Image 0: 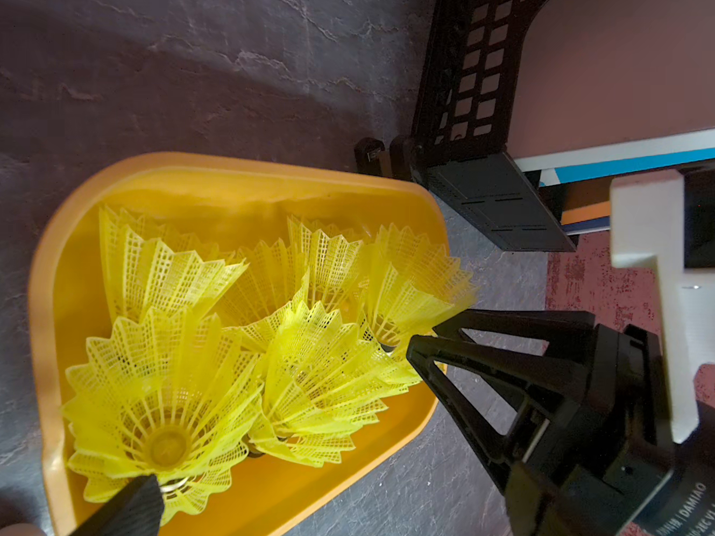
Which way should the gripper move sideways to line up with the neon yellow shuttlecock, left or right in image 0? left
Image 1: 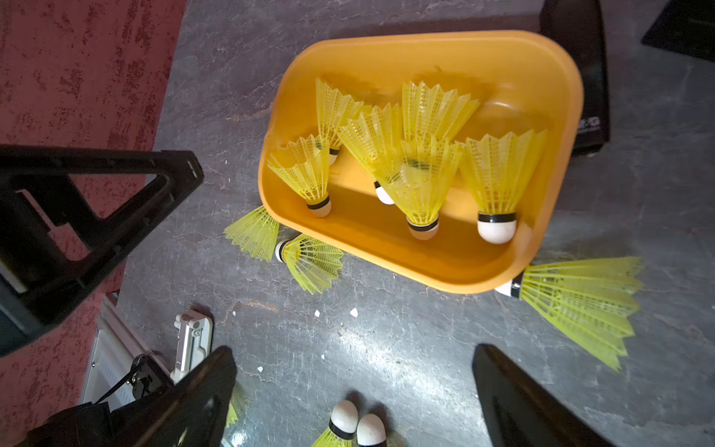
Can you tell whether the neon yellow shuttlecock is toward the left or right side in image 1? right
